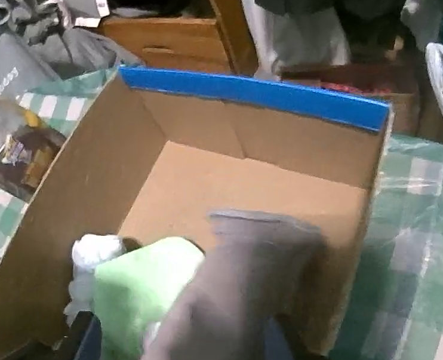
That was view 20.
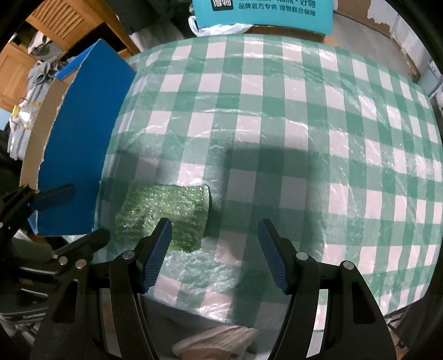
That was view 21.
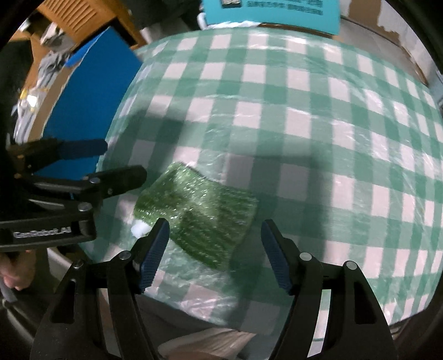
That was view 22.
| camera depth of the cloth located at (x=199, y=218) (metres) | 0.167 |
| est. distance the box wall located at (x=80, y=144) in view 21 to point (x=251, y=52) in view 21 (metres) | 0.287 |
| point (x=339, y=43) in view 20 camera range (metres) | 0.736 |
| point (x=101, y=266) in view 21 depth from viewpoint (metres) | 0.066 |
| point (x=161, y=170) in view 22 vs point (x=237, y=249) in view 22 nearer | point (x=237, y=249) in view 22 |
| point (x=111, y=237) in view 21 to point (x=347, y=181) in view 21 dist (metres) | 0.317 |
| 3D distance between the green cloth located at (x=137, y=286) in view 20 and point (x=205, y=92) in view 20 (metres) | 0.158 |
